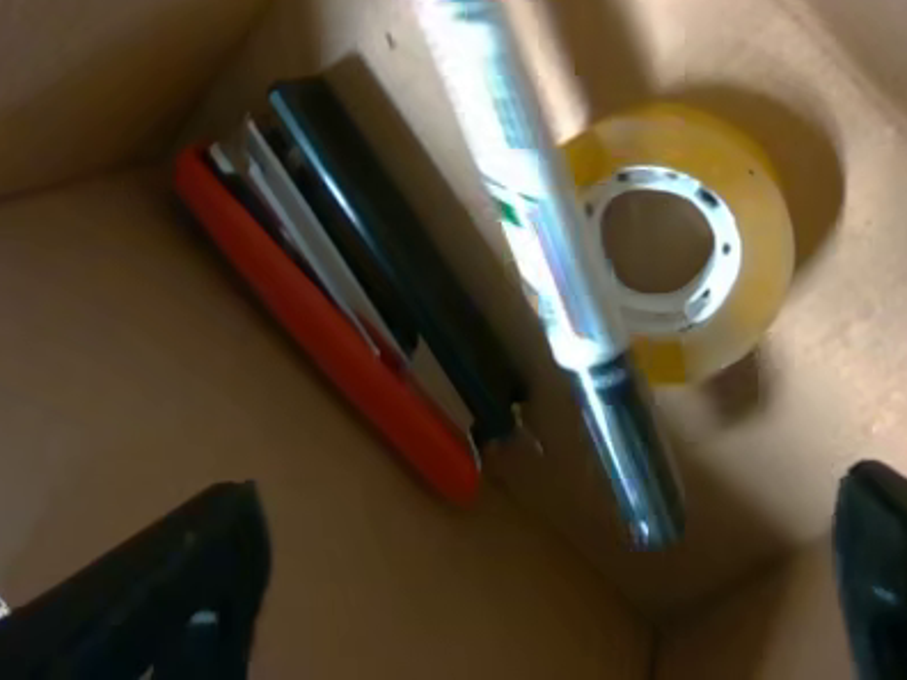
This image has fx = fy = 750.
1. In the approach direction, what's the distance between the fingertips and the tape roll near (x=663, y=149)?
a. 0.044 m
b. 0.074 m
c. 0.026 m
b.
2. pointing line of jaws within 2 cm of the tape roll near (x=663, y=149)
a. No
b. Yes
a.
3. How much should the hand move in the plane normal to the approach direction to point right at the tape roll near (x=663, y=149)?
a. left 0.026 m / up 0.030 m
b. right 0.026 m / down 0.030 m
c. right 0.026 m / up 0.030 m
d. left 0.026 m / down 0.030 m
c.
